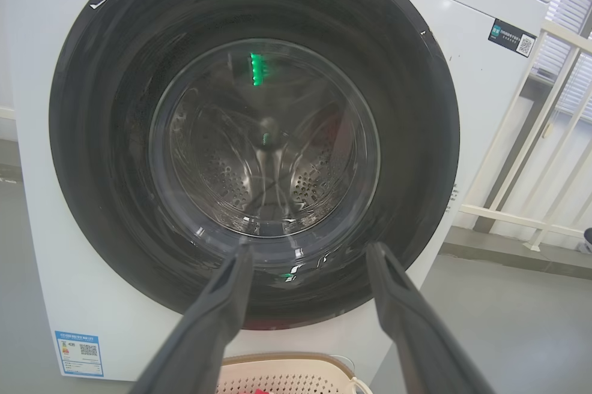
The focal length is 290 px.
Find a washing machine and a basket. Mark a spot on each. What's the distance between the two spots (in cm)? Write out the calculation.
Washing machine: at (273, 121), depth ≈ 38.7 cm
Basket: at (307, 379), depth ≈ 52.6 cm
Offset across the image ≈ 43.0 cm
Depth offset = 52.6 - 38.7 = 13.9 cm
Total distance = sqrt(offset across the image^2 + depth offset^2) = sqrt(43.0^2 + 13.9^2) = 45.2 cm
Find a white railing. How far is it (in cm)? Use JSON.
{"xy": [566, 223], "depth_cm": 154.7}
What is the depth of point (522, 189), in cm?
150.0
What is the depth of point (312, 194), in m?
0.436
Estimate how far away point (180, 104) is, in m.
0.350
